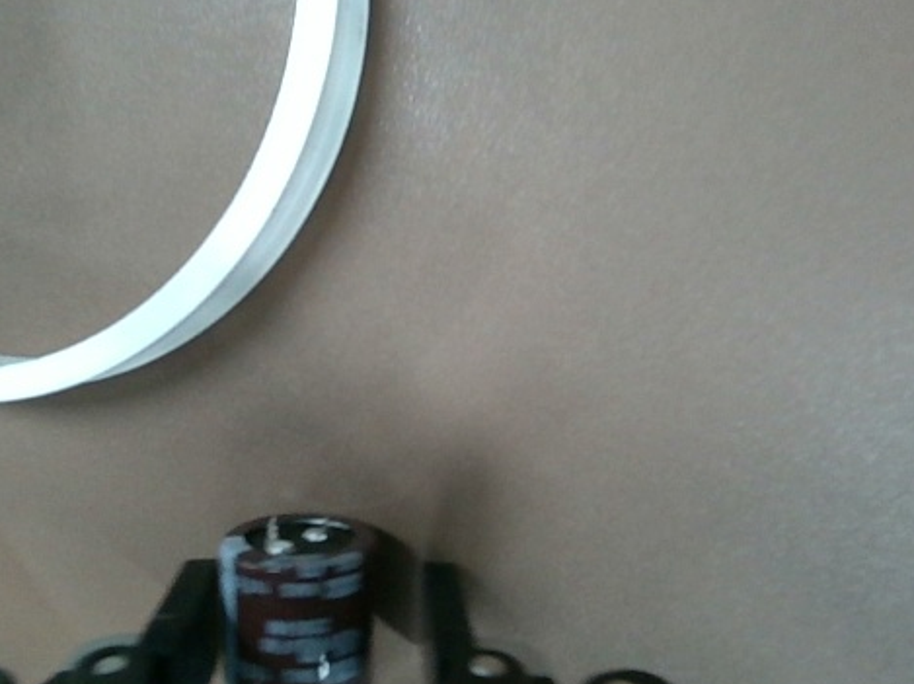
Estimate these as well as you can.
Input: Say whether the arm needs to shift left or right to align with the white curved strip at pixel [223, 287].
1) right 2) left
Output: 2) left
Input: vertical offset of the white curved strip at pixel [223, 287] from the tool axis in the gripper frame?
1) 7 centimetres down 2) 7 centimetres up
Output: 2) 7 centimetres up
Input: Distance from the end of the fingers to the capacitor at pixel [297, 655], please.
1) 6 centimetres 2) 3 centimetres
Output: 2) 3 centimetres
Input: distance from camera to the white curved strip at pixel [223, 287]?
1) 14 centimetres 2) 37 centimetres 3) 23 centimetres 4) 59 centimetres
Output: 1) 14 centimetres
